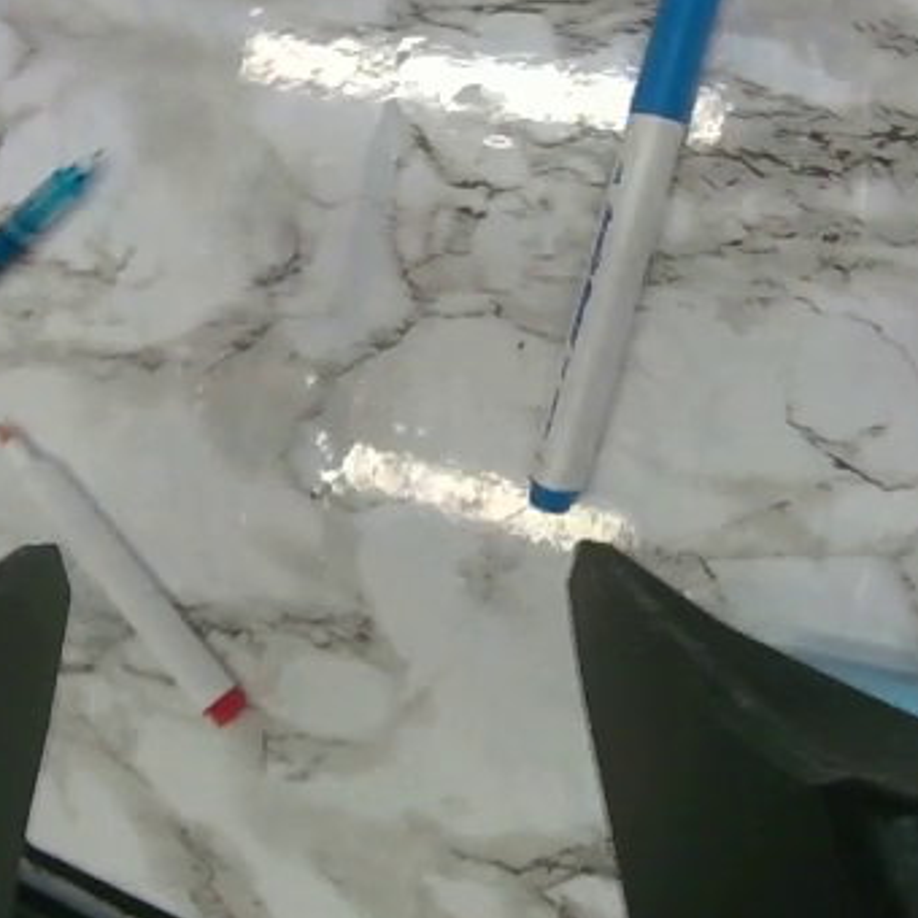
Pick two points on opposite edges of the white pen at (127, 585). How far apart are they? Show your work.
True span ≈ 11.4 cm
Edge pixels: (0, 423), (233, 720)
Span in pixels = √((233 − 0)² + (720 − 423)²) = 377 px
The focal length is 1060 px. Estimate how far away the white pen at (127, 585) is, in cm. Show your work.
Depth = focal length × true span / span in pixels = 1060 × 11.4 / 377 = 32.1 cm
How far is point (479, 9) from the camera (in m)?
0.248
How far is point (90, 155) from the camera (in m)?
0.297
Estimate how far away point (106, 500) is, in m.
0.314
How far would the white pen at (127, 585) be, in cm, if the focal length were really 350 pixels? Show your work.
Depth = focal length × true span / span in pixels = 350 × 11.4 / 377 = 10.6 cm
